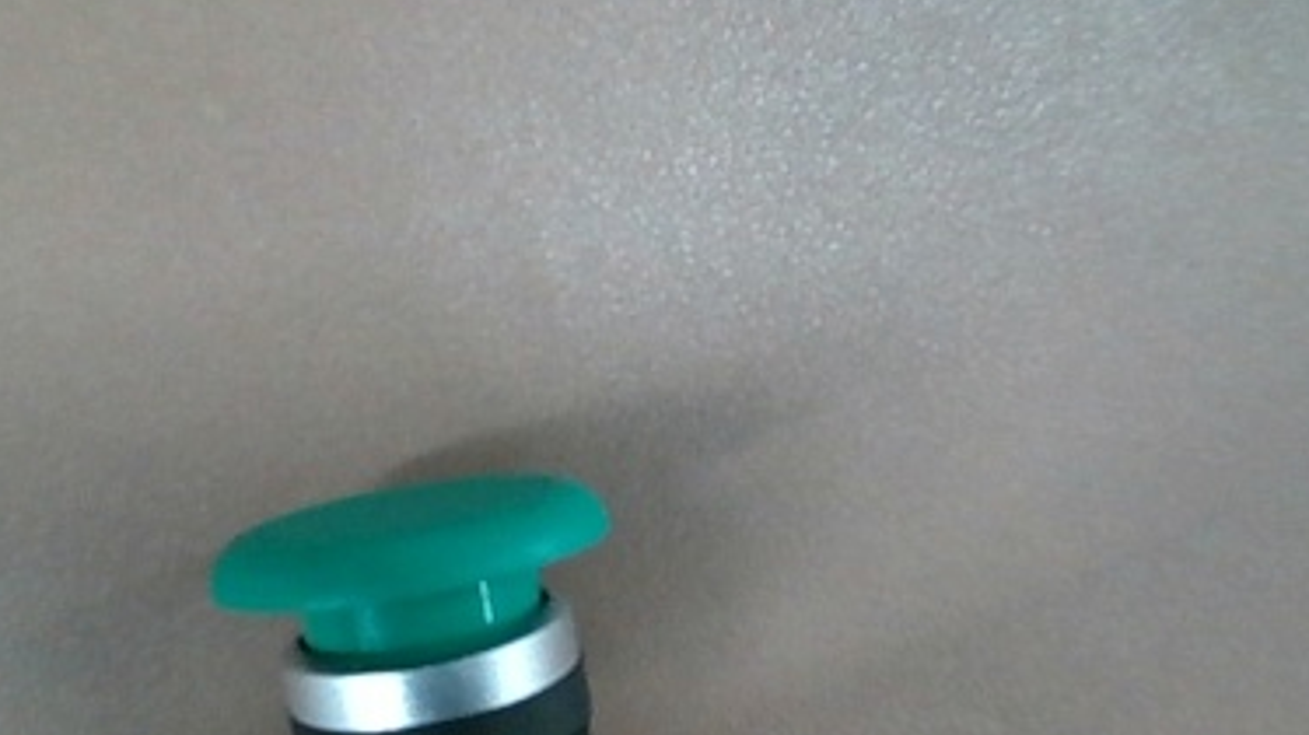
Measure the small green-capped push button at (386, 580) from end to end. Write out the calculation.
Physical size ≈ 3.5 cm
Endpoints: (239, 610), (599, 538)
Size in pixels = √((599 - 239)² + (610 - 538)²) = 367 px
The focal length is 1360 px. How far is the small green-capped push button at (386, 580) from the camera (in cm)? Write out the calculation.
Distance = focal length × physical size / size in pixels = 1360 × 3.5 / 367 = 13.0 cm
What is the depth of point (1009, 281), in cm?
15.5
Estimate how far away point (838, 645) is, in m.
0.160
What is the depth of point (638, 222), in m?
0.152
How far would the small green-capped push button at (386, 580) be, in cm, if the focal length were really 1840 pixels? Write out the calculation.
Distance = focal length × physical size / size in pixels = 1840 × 3.5 / 367 = 17.5 cm
